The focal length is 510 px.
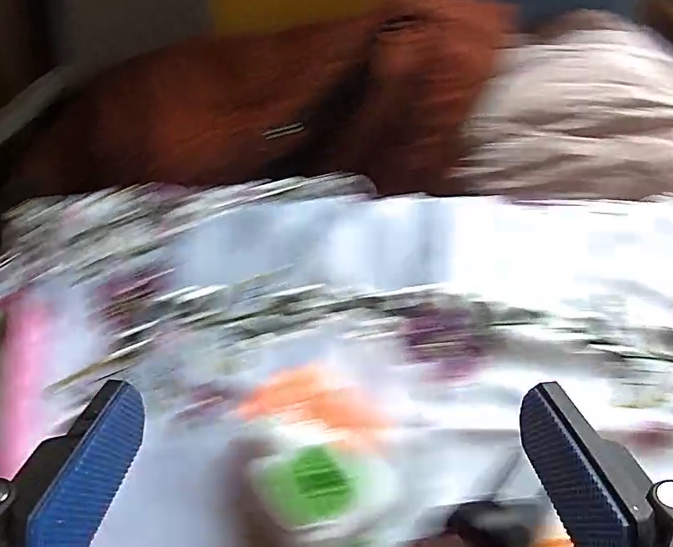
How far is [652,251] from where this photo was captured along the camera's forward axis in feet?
1.154

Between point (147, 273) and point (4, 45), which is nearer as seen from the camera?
point (147, 273)

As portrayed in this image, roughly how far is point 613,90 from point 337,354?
451 millimetres

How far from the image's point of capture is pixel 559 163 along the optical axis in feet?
1.607

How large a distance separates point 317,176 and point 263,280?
10.86 inches

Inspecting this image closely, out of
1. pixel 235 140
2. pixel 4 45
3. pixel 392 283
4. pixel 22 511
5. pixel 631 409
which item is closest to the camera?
pixel 22 511

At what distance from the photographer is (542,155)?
502mm

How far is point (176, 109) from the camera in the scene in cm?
67.1

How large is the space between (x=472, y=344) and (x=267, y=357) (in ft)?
0.420

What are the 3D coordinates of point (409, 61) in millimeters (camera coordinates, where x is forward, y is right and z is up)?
(571, 88, 252)

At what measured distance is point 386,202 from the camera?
42.6cm

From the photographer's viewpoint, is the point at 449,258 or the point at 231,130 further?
the point at 231,130

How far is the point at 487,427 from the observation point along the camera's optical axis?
0.883 ft

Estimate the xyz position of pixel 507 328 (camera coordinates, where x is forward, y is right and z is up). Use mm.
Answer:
(317, 110, -36)

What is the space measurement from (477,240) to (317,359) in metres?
0.155

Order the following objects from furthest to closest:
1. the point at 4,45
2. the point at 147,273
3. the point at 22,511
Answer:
the point at 4,45 > the point at 147,273 > the point at 22,511

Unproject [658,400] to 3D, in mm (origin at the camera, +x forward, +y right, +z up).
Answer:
(263, 197, -81)

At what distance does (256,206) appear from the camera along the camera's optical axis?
0.437 m

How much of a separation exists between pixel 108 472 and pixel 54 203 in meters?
0.413

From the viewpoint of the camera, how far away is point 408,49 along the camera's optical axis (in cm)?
57.5

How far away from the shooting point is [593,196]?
462 mm

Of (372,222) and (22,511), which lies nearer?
(22,511)

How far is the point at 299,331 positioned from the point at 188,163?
348mm
